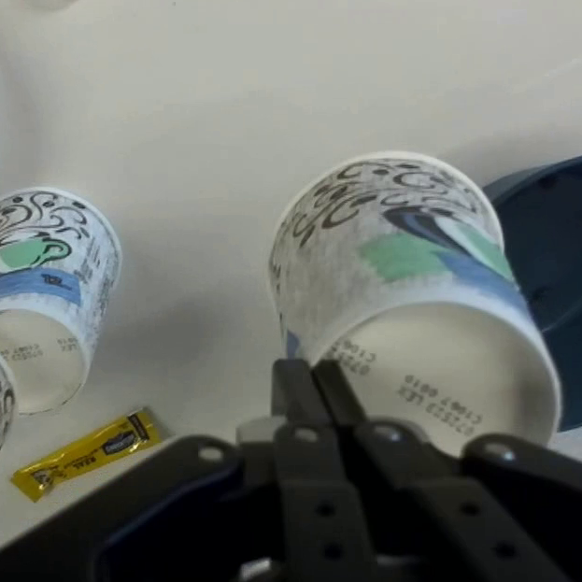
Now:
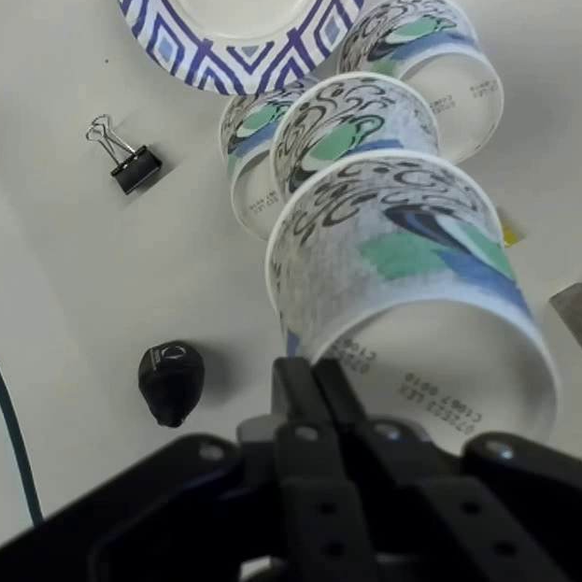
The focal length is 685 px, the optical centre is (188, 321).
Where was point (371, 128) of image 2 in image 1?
out of view
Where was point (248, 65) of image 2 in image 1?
out of view
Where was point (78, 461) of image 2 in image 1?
out of view
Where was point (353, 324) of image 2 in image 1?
moved
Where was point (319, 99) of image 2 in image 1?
out of view
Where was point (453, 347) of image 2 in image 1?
moved
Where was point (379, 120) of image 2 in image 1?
out of view
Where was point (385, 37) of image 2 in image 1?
out of view
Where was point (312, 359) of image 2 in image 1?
on the gripper
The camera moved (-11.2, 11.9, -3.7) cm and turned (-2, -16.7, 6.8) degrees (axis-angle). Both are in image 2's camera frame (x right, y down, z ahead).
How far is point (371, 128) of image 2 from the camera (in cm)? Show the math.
In image 1: out of view, so can't triangulate
Estimated depth ≈ 29.2 cm
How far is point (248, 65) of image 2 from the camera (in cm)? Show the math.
In image 1: out of view, so can't triangulate
Estimated depth ≈ 43.6 cm
